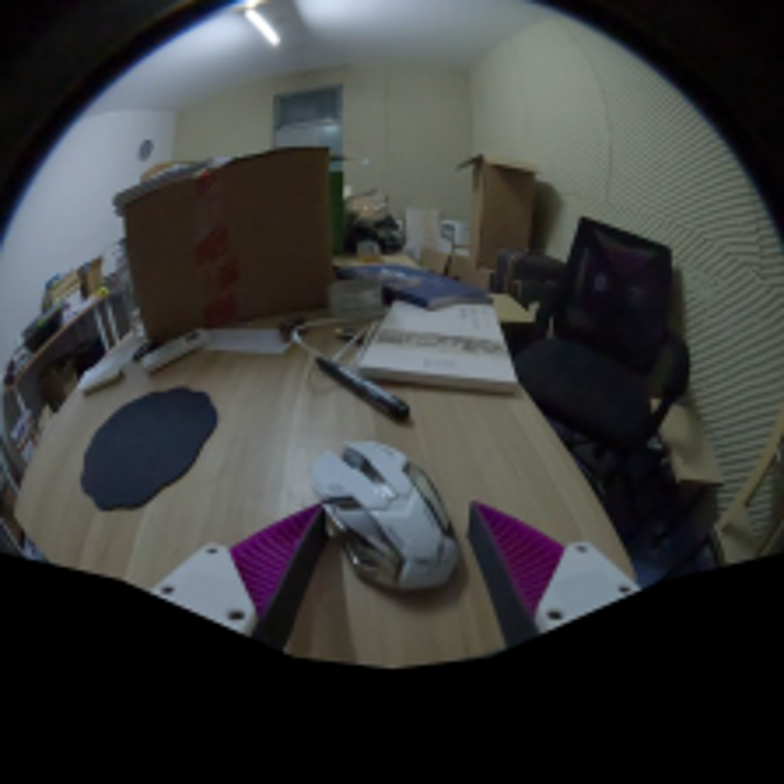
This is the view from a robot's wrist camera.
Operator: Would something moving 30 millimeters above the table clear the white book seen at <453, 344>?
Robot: Yes.
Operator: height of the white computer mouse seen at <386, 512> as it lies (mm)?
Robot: 53 millimeters.
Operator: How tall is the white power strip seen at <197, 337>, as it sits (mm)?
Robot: 16 millimeters.
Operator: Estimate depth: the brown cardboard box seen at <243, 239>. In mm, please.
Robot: 433 millimeters.
